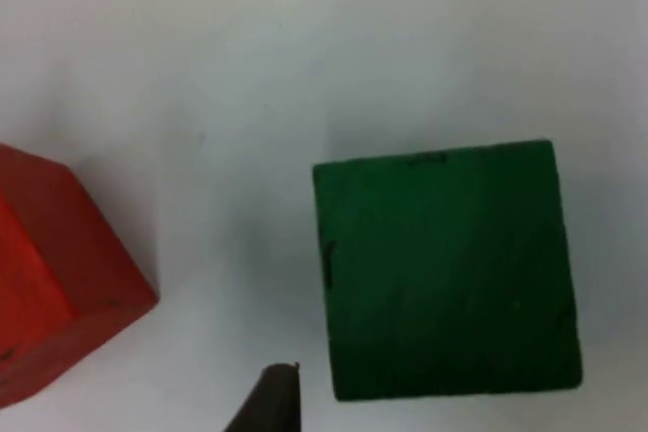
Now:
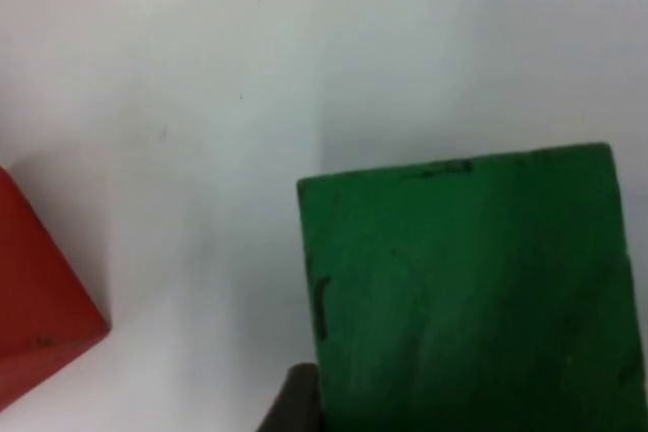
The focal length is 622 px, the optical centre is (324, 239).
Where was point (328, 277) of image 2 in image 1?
[335, 241]
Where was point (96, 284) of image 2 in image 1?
[146, 262]
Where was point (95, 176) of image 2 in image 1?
[143, 173]
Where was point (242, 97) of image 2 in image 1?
[263, 104]
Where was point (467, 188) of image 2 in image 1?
[442, 172]
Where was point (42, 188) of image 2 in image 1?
[99, 184]
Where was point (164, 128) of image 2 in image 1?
[199, 131]
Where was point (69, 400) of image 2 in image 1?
[125, 359]
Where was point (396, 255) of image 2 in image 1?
[389, 224]
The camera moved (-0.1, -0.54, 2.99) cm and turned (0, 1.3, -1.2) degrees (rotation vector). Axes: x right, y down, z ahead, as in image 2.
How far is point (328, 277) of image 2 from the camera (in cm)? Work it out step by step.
Match in image 1: (335, 241)
Lens distortion: small
With the camera's turn undone = (335, 241) rotated by (0, -1.3, 1.2) degrees = (321, 241)
Disparity in y = 241 − 277 = -36 px
Pixels from centre = 241 − 239 = 2 px
Depth = (focal length × move down − pixels from centre × move ahead) / disparity = (622 × (-0.54) − 2 × 2.99) / (-36) = (-335.88 − 5.98) / (-36) = -341.86 / (-36) = 9.5 cm
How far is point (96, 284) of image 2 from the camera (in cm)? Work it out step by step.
Match in image 1: (146, 262)
Lens distortion: small
With the camera's turn undone = (146, 262) rotated by (0, -1.3, 1.2) degrees = (130, 258)
Disparity in x = 130 − 96 = 34 px
Pixels from centre = 130 − 324 = -194 px
Depth = (focal length × move right − pixels from centre × move ahead) / disparity = (622 × (-0.1) − (-194) × 2.99) / 34 = (-62.2 − (-580.06)) / 34 = 517.86 / 34 = 15.2 cm
